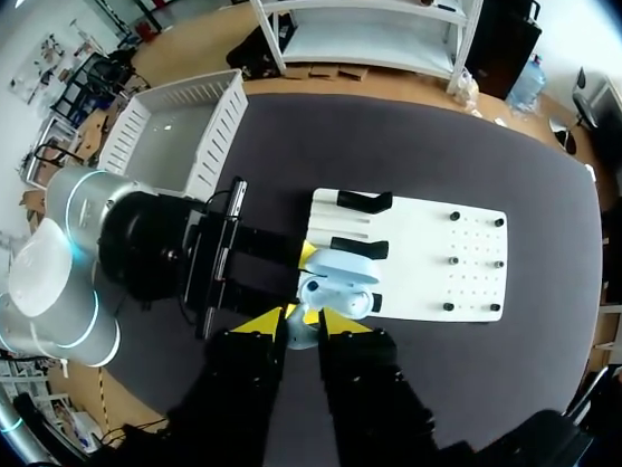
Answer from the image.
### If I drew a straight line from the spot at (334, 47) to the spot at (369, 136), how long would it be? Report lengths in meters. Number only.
1.307

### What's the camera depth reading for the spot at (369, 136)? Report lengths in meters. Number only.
0.333

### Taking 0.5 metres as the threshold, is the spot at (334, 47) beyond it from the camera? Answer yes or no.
yes

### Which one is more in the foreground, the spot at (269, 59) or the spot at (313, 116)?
spot at (313, 116)

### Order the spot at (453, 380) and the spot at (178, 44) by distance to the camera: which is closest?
spot at (453, 380)

